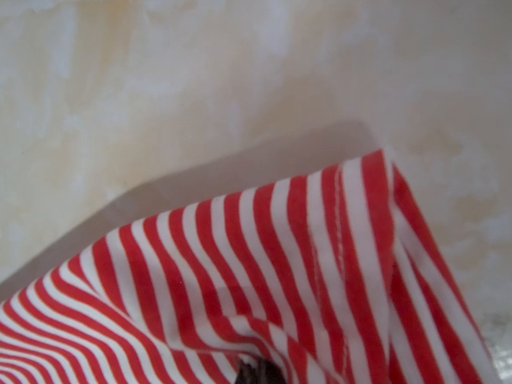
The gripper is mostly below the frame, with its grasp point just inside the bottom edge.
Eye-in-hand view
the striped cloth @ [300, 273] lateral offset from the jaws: 0.5 in to the right.
